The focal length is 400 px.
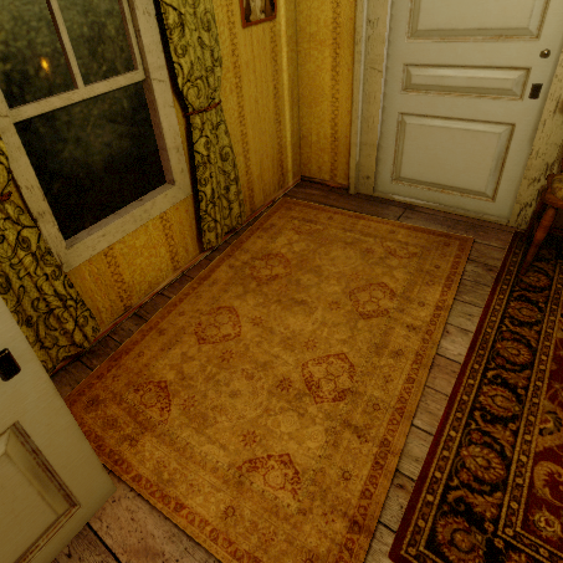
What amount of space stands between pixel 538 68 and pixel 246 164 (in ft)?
6.82

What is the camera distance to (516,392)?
7.16ft

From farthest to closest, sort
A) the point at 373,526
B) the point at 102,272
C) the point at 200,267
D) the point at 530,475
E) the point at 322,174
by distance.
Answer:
the point at 322,174
the point at 200,267
the point at 102,272
the point at 530,475
the point at 373,526

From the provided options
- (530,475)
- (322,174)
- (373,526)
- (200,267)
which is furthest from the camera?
(322,174)

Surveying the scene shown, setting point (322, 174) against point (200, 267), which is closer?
point (200, 267)

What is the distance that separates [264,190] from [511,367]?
2263 millimetres

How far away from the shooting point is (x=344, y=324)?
255 centimetres

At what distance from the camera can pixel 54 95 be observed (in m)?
1.82

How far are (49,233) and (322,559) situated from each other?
191cm

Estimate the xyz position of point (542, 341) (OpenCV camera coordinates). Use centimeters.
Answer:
(142, 31, 241)

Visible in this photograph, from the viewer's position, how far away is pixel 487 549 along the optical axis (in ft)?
5.56

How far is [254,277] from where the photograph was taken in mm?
2926

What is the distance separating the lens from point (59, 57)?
5.84 feet

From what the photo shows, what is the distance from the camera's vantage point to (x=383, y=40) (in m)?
2.89

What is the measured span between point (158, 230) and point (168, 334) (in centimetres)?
71

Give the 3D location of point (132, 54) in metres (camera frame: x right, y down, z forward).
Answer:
(-0.86, -1.32, 2.09)

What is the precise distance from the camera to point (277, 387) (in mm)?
2232

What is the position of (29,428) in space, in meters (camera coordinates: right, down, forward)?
(-0.85, 0.49, 1.32)

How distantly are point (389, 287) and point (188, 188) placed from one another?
5.06 feet

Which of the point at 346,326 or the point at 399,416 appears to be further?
the point at 346,326

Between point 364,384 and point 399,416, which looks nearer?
point 399,416

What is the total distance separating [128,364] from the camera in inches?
93.4

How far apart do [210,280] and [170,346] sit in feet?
2.09
